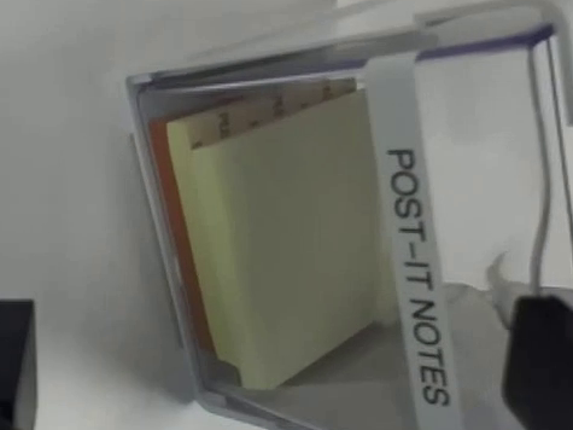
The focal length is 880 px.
From where this photo was taken, how far away is point (33, 140)?
246 mm
Compute the depth of point (293, 65) in camera coordinates.
216 mm
How much farther than point (399, 253) is point (79, 219) from the camera?
48 mm
Find the depth of point (82, 91).
259 mm
Quick one: depth of point (340, 133)?
289 mm
please estimate depth for point (256, 247)
262 mm
